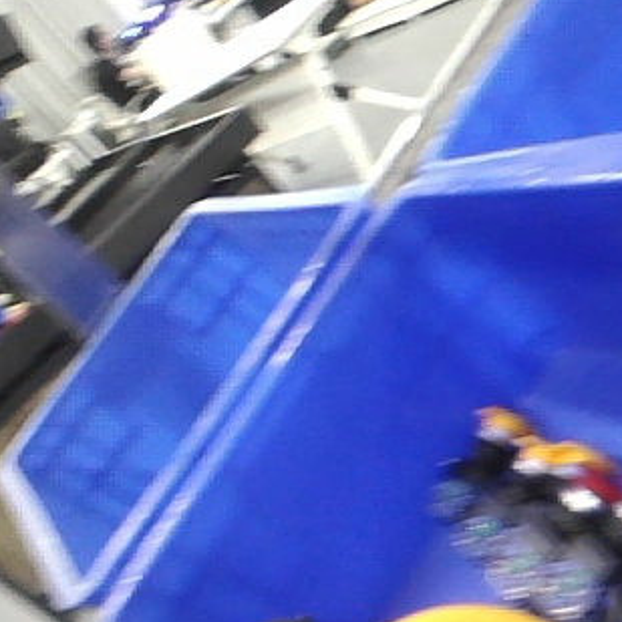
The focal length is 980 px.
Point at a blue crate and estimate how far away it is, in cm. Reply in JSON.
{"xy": [97, 459], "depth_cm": 95.4}
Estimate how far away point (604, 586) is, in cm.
45.6
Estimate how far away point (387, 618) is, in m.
0.612
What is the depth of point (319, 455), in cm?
59.3
